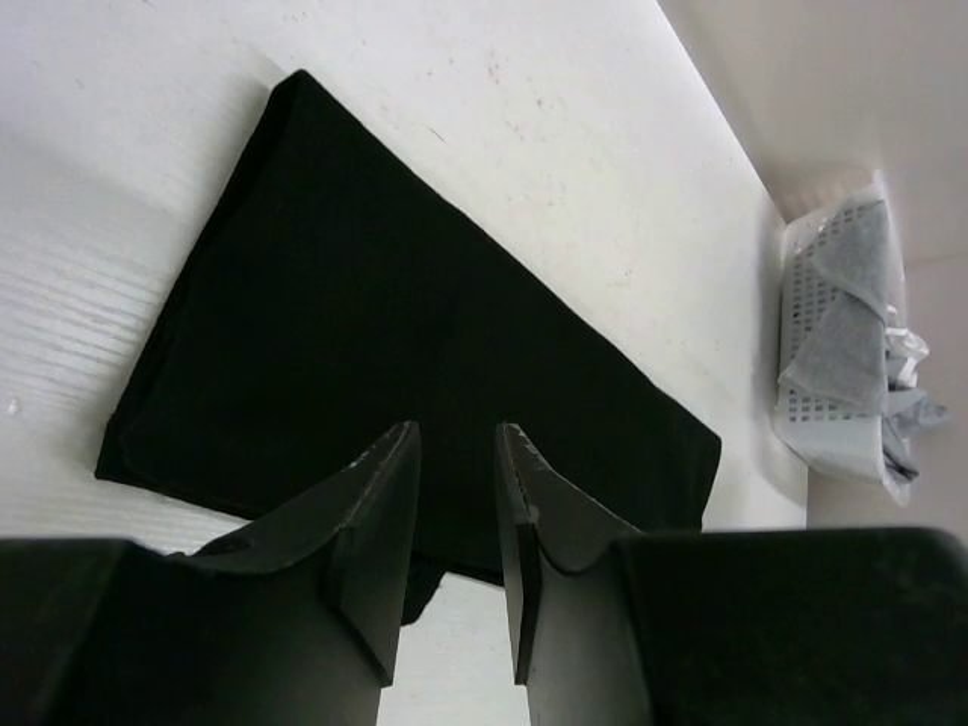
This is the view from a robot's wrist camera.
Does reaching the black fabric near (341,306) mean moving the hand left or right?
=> Left, I think.
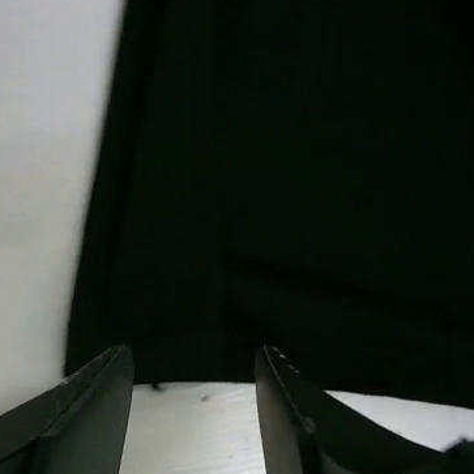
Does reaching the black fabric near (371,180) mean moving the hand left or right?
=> Right, I think.
